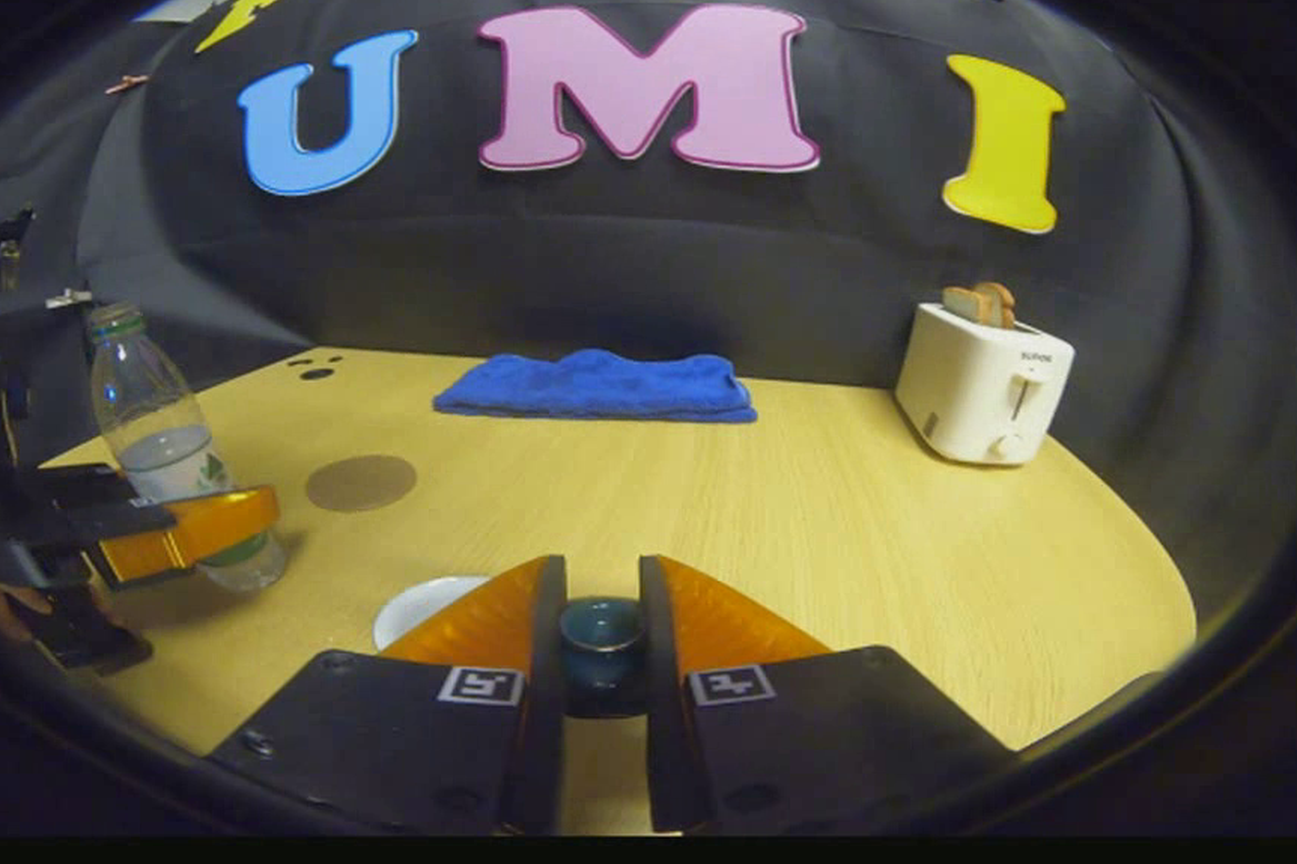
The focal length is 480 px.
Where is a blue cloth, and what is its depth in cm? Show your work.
Location: (593, 386)
Edges: (460, 380), (744, 388)
Apparent size = √((744 − 460)² + (388 − 380)²) = 284 px
Physical size ≈ 33.8 cm
Depth = focal length × physical size ÷ apparent size = 480 × 33.8 ÷ 284 = 57.1 cm
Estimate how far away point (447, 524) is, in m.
0.324
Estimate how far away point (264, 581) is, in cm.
22.6
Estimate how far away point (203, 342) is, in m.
0.701
